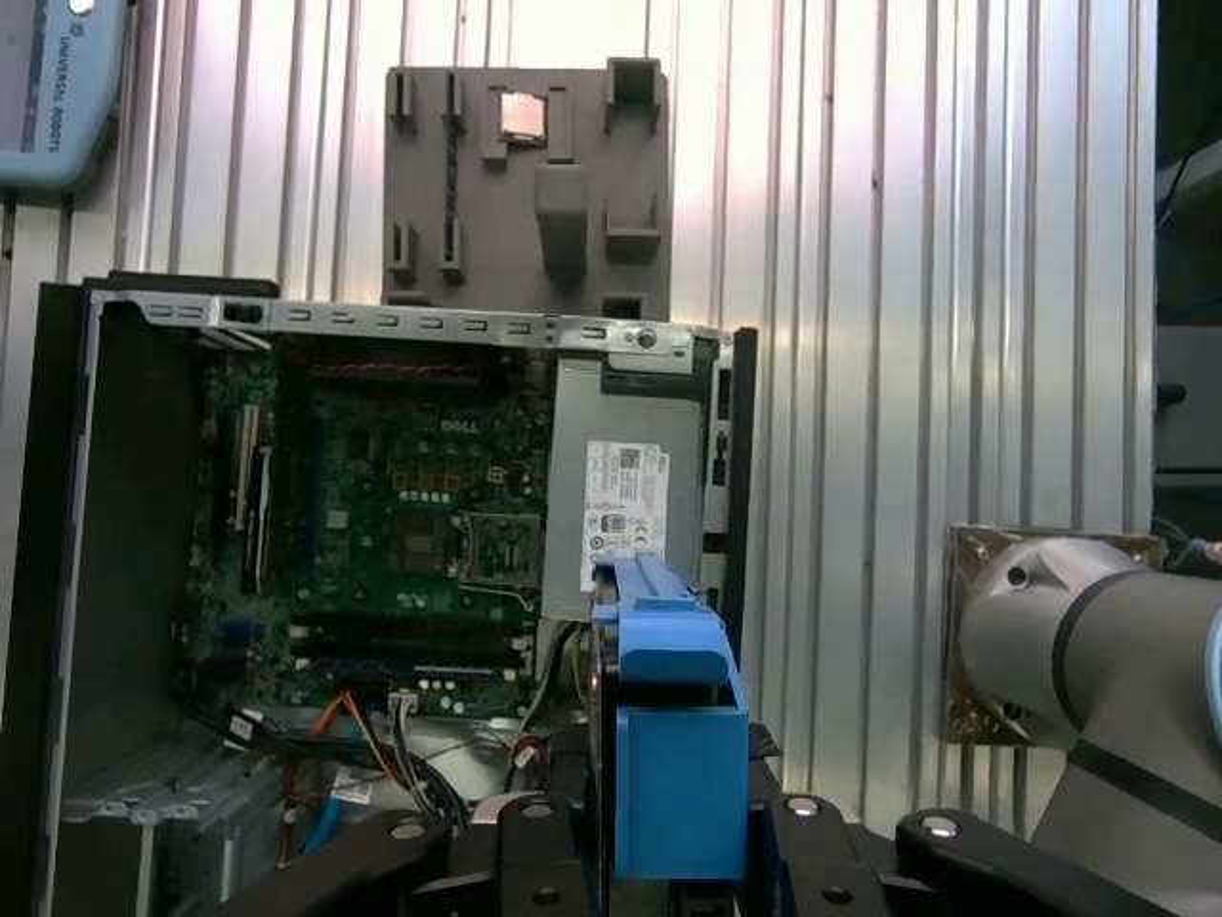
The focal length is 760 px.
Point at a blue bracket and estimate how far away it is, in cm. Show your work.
Location: (680, 734)
Edges: (615, 723), (747, 713)
Apparent size = sqrt((747 - 615)^2 + (723 - 713)^2) = 132 px
Real size ≈ 2.1 cm
Depth = focal length * real size / apparent size = 760 * 2.1 / 132 = 12.1 cm
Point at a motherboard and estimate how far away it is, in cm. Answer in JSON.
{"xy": [371, 514], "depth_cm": 52.8}
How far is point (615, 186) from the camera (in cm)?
55.4
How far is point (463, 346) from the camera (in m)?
0.39
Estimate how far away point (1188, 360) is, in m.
1.03
